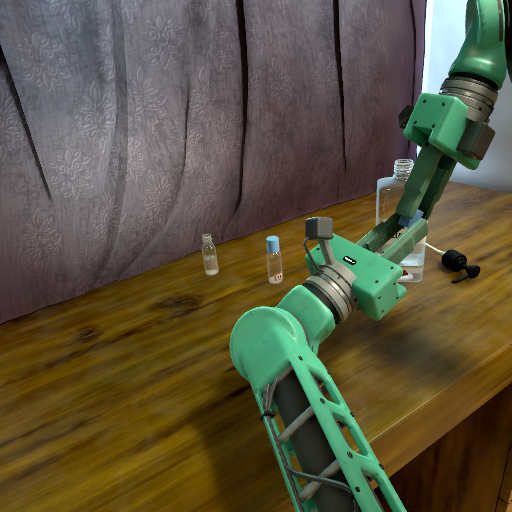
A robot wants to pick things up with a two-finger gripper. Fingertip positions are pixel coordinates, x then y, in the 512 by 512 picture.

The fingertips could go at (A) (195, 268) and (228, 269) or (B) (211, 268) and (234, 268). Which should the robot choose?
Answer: A

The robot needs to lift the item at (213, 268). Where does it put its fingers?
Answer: [[199, 270], [223, 267]]

